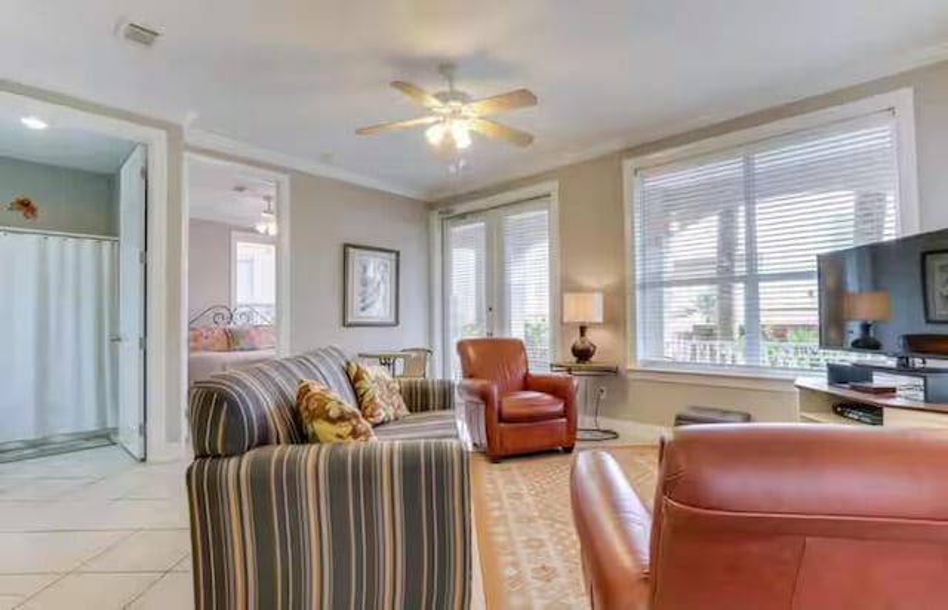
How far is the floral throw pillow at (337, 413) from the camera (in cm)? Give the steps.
Endpoints: (302, 424), (371, 425)
True size ~ 24.8 cm
Size in pixels = sqrt((371 - 302)**2 + (425 - 424)**2) = 69 px
Focal length ~ 510 px
Depth = focal length * true size / size in pixels = 510 * 24.8 / 69 = 183.3 cm
